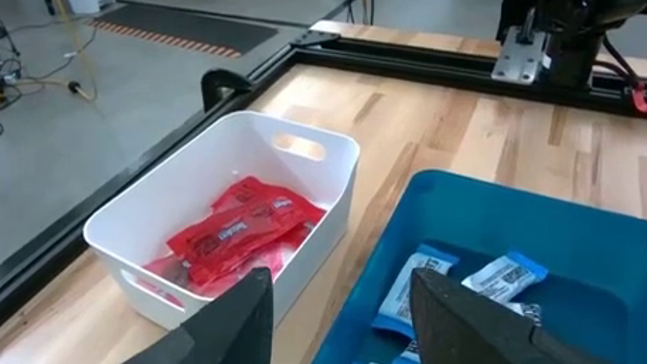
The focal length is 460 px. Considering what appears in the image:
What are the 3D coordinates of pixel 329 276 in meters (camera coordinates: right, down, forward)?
(0.004, 0.078, 0.375)

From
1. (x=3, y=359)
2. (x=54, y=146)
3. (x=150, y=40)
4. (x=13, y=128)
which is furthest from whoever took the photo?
(x=150, y=40)

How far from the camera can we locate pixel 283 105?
606mm

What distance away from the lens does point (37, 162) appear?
6.728ft

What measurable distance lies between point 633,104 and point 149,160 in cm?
54.8

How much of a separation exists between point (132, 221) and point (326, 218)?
5.95 inches

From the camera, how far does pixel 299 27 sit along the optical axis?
10.555ft

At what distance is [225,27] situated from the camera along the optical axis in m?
3.290

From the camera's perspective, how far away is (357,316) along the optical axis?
300 mm

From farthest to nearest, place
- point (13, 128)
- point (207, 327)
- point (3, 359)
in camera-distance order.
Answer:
point (13, 128), point (3, 359), point (207, 327)

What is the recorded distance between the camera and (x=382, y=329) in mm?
327

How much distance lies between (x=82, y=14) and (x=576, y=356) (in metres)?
4.300

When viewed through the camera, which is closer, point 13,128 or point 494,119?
point 494,119

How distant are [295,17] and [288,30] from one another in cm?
24.8

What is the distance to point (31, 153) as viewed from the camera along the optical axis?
82.88 inches

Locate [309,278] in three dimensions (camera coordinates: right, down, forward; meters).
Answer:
(-0.012, 0.077, 0.364)

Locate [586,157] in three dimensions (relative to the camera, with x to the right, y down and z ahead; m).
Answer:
(0.278, -0.025, 0.498)

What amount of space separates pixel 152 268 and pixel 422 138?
328 mm

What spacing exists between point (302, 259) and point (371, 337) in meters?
0.075

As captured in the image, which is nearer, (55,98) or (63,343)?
(63,343)

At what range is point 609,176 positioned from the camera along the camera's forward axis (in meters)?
0.473

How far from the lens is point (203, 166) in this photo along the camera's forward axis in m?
0.409

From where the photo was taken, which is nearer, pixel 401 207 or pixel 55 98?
pixel 401 207
